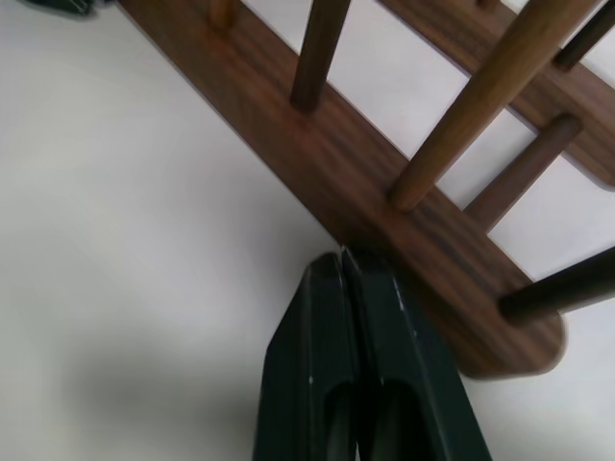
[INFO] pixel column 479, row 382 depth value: 9.9 centimetres
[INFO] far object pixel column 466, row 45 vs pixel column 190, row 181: pixel column 466, row 45
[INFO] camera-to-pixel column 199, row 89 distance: 12.6 centimetres
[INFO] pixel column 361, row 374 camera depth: 6.0 centimetres
